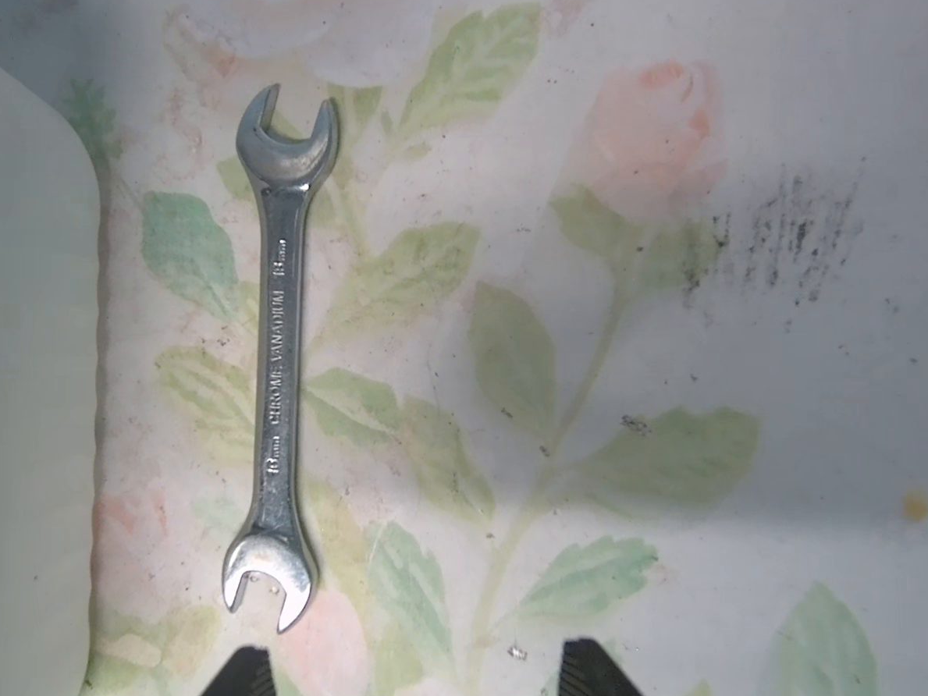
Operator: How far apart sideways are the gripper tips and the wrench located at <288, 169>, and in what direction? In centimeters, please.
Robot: left 3.9
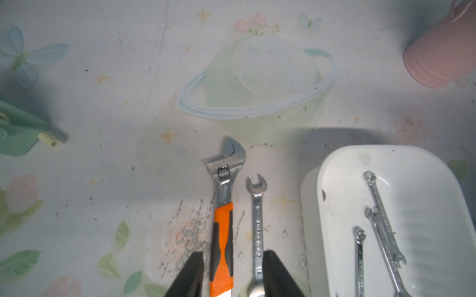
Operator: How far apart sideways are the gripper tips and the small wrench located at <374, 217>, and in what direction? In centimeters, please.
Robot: right 19.8
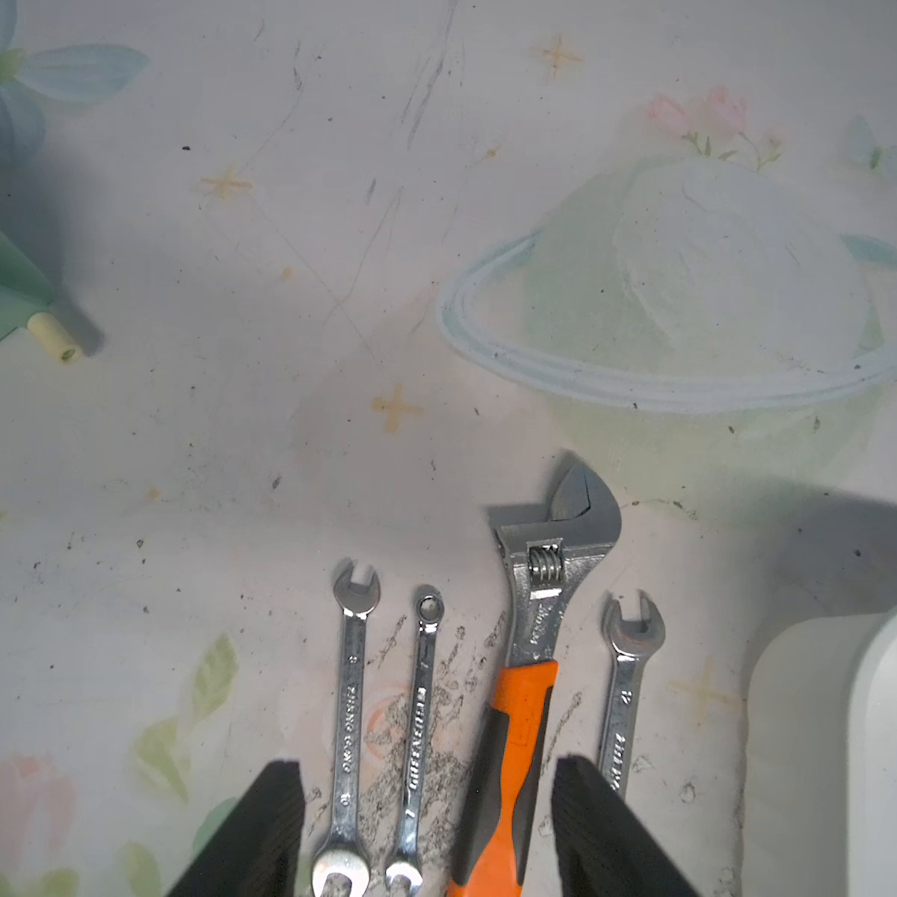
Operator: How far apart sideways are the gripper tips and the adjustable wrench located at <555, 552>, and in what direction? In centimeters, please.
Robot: right 5.6
